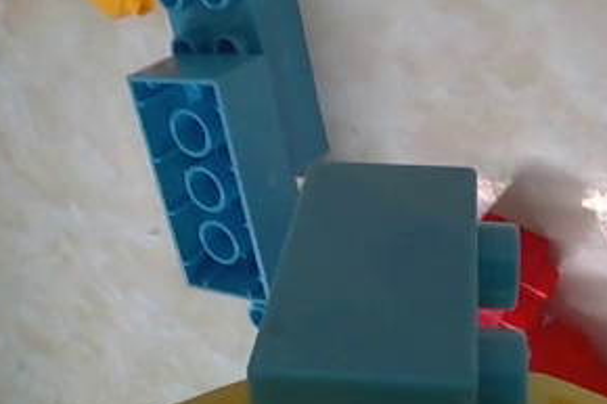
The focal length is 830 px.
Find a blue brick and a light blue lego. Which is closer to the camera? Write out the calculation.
Blue brick: at (210, 128), depth ≈ 20.5 cm
Light blue lego: at (377, 375), depth ≈ 6.8 cm
Comparison: 6.8 < 20.5
Closer to the camera: light blue lego
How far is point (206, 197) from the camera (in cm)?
21.8
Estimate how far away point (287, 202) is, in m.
0.221
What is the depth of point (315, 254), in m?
0.080
